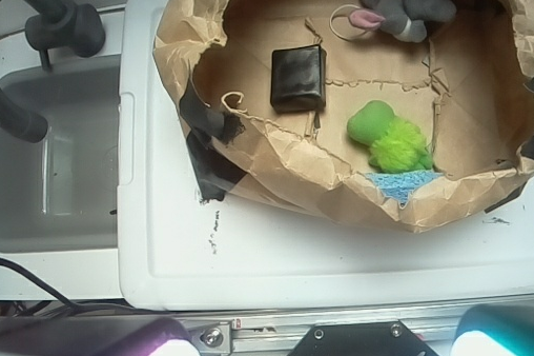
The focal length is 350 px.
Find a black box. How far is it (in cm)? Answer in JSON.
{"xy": [299, 75], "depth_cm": 27.2}
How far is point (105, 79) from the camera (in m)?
0.316
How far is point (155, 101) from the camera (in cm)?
30.1
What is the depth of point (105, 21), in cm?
32.3
